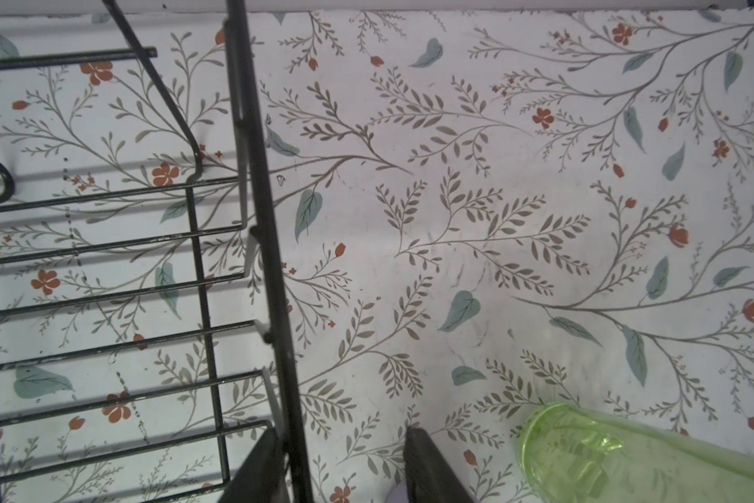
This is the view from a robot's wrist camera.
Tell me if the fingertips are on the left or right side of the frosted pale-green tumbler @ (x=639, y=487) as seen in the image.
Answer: left
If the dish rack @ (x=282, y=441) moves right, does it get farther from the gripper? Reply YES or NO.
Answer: NO
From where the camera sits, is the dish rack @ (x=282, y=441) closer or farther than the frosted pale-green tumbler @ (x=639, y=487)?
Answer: closer
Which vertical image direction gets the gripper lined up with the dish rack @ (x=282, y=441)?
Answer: up
